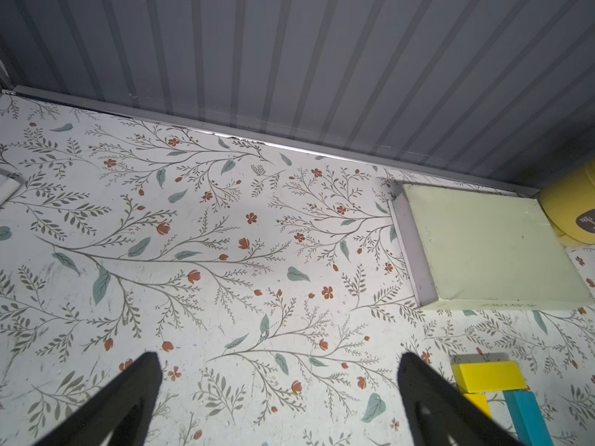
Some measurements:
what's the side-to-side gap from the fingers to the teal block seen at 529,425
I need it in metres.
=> 0.291 meters right
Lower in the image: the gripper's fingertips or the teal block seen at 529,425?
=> the teal block seen at 529,425
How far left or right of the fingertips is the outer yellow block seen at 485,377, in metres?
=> 0.253 meters right
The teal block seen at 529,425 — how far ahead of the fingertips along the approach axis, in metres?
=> 0.096 meters
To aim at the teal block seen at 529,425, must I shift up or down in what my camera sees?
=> down
